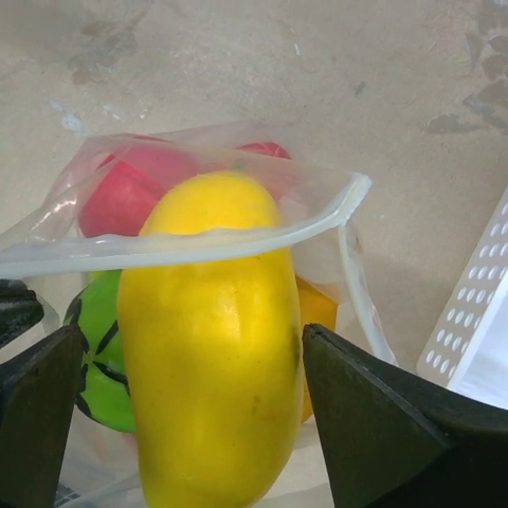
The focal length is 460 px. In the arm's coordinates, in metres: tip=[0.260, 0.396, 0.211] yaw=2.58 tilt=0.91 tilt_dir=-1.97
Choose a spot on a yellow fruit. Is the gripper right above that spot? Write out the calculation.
Yellow fruit: at (212, 365)
Spot straight below the gripper: (192, 341)
Error right in the image ≈ 0.009 m
Error up in the image ≈ -0.006 m
Image right, in the arm's axes = (cos(yaw), sin(yaw)) = (cos(2.58), sin(2.58)) = (-0.846, 0.533)
Image up, in the arm's axes = (-sin(yaw), cos(yaw)) = (-0.533, -0.846)
Move = error right × image right + error up × image up = 0.009 × (-0.846, 0.533) + (-0.006) × (-0.533, -0.846) = (-0.004, 0.010) m
New position = tip + move = (0.260, 0.396) + (-0.004, 0.010) = (0.256, 0.406) m
Length of the move = √((-0.004)² + 0.010²) = 0.011 m
Lined up (within 0.02 m)? 0.011 < 0.02, so yes
